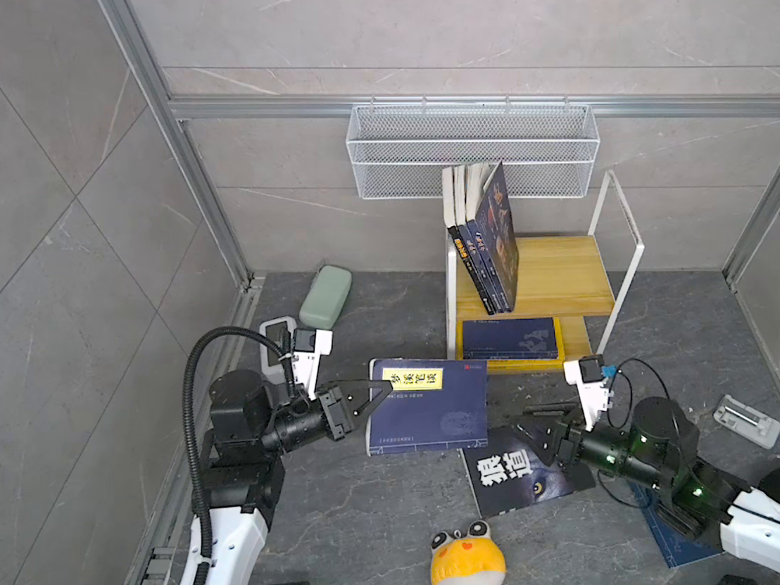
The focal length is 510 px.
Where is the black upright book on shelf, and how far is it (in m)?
(448, 184), 0.791 m
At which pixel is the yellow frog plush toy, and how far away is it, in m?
(467, 567), 0.745 m
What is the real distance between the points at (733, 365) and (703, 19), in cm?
65.8
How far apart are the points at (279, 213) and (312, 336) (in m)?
0.59
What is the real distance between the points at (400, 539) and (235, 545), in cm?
39.3
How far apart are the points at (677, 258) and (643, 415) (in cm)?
79.5
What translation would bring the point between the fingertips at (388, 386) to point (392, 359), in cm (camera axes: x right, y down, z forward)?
0.6, -3.7, 0.0
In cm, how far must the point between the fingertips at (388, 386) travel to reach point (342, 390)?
7.2
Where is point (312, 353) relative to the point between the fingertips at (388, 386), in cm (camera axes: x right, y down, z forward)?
-8.8, -4.9, -5.4
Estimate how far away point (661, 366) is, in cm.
106.9
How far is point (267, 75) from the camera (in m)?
0.90
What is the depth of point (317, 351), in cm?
65.6
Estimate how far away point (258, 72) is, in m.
0.90
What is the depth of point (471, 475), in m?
0.90
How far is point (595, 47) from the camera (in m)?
0.88
